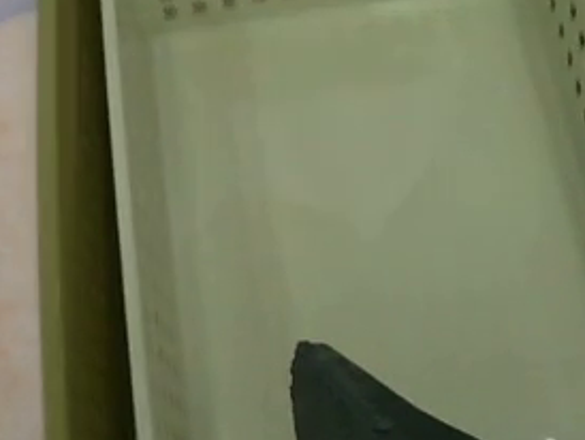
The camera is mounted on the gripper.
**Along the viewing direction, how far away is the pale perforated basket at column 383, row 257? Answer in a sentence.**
The estimated depth of the pale perforated basket at column 383, row 257 from the camera is 438 millimetres.

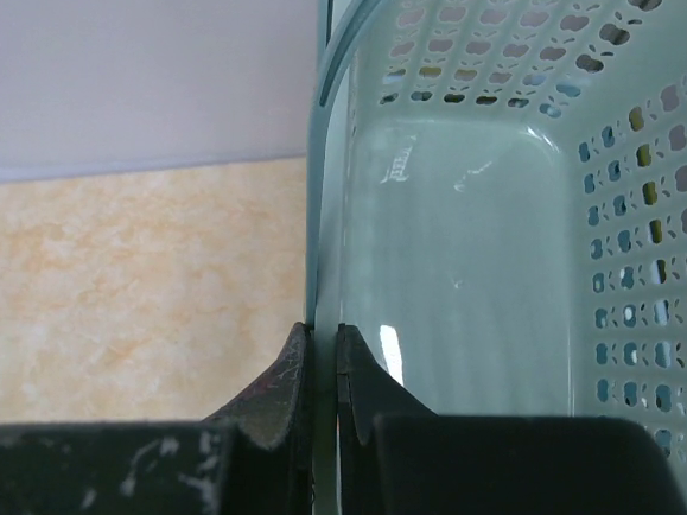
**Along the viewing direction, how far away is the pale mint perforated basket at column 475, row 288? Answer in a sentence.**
The estimated depth of the pale mint perforated basket at column 475, row 288 from the camera is 331 millimetres.

